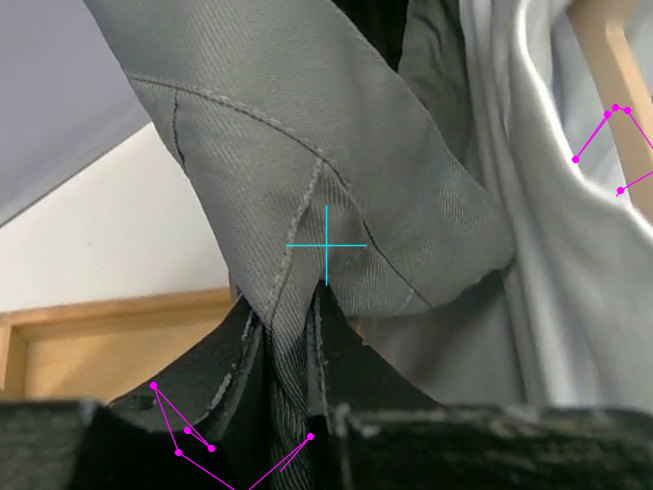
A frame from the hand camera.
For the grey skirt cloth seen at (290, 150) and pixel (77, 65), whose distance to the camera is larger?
Pixel (77, 65)
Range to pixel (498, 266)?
20.5 centimetres
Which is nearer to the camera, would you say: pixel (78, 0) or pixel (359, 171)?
Pixel (359, 171)
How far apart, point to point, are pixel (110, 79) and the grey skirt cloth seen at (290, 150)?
67.7 centimetres
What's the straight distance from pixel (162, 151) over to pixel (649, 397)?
69.5 centimetres
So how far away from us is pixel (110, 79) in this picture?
72.1 centimetres
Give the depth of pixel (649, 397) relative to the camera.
15.6 centimetres
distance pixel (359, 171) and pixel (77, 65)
63.1 centimetres
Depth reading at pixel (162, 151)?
75.7 centimetres
